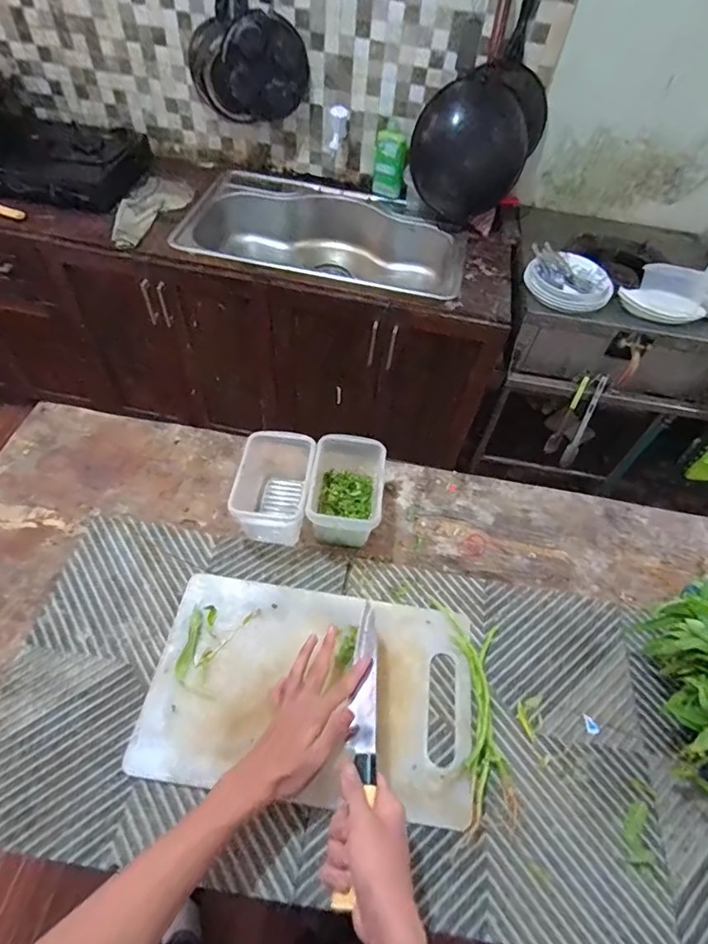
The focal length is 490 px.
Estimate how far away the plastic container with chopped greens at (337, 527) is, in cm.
75.7
